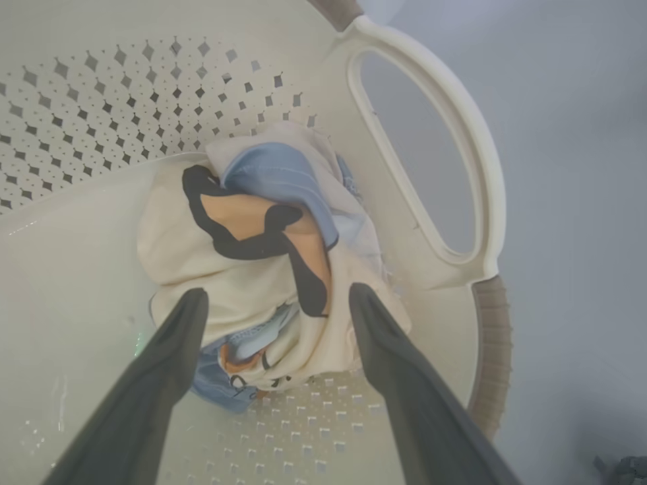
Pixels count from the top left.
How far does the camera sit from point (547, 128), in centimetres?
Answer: Its depth is about 40.3 centimetres.
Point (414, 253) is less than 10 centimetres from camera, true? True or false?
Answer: false
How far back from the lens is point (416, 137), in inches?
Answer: The depth is 12.9 inches.
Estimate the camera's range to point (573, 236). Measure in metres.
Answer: It's roughly 0.392 metres from the lens.
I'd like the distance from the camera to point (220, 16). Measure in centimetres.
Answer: About 12.4 centimetres from the camera.
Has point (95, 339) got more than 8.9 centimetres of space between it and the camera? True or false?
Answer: true
